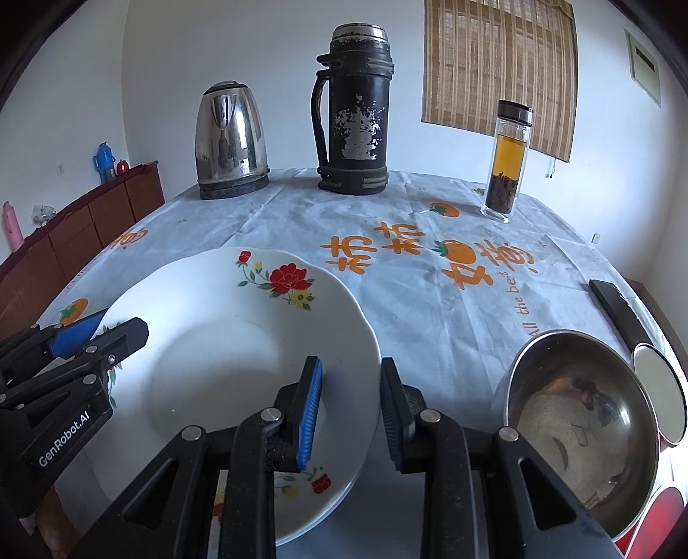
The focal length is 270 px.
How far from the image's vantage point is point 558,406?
0.339ft

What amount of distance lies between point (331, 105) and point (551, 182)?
189.5 centimetres

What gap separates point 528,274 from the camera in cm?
26.8

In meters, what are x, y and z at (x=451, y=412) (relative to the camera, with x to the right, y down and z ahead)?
(0.066, 0.073, 0.146)

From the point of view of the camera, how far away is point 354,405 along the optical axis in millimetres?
109

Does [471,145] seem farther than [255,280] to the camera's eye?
Yes

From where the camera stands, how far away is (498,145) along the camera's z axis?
0.336 metres

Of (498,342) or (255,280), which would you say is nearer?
(255,280)

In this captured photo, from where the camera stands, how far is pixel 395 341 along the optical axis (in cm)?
19.2

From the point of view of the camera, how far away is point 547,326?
20.1 centimetres

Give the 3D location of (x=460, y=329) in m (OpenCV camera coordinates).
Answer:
(0.093, 0.027, 0.202)

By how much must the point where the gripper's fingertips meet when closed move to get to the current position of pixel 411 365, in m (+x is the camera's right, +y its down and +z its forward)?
(0.044, 0.012, 0.046)

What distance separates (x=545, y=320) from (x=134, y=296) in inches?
13.72

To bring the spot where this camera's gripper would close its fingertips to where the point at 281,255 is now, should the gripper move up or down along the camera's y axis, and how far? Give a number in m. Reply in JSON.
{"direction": "up", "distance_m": 0.063}

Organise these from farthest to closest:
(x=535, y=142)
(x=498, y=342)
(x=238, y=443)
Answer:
(x=535, y=142) > (x=498, y=342) > (x=238, y=443)

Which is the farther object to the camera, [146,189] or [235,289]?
[146,189]

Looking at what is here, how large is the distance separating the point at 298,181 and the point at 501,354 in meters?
0.503

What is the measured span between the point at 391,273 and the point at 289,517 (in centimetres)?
22.5

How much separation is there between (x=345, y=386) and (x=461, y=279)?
19.0cm

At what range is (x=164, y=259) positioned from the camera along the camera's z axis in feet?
0.930

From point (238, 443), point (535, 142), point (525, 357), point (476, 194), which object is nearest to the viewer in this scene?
point (238, 443)

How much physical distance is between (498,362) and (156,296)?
0.829 feet

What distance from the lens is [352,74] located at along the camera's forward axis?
0.312 meters

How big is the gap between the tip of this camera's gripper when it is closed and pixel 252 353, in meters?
0.060

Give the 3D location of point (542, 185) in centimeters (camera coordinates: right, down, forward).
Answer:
(142.3, -80.8, 140.6)

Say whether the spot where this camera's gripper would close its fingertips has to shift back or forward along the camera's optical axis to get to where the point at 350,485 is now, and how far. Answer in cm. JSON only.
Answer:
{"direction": "back", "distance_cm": 5.1}

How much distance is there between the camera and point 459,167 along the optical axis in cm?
150.7
